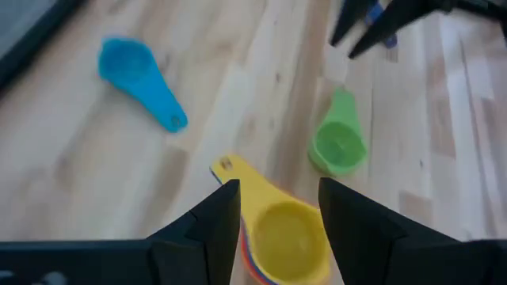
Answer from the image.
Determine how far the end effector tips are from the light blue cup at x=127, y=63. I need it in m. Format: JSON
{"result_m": 0.296}
